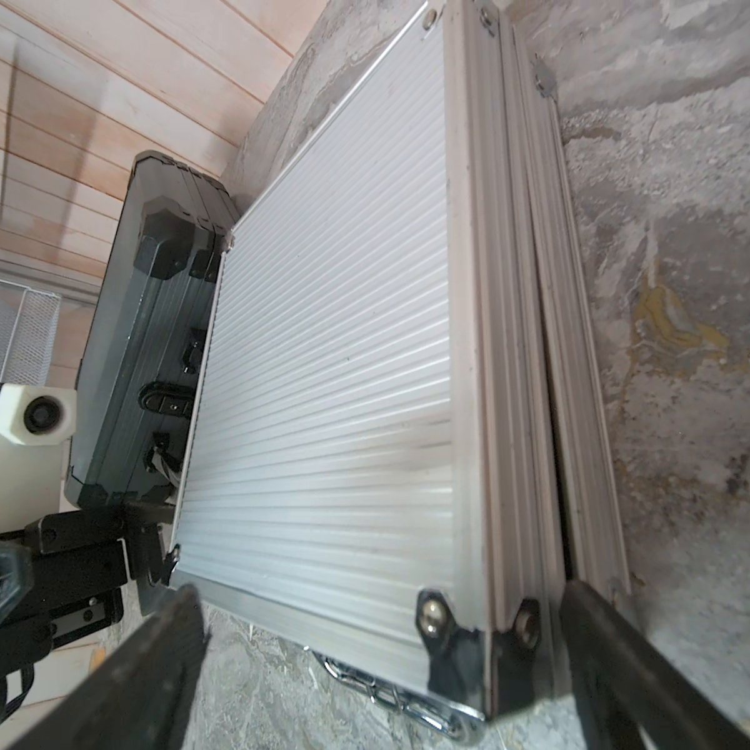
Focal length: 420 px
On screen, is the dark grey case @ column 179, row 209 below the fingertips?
No.

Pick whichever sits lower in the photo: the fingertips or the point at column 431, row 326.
In the photo, the fingertips appear lower than the point at column 431, row 326.

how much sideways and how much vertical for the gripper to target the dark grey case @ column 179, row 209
That's 17.6 centimetres to the left and 4.4 centimetres up.

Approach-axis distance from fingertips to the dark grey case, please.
Still 30.6 centimetres.

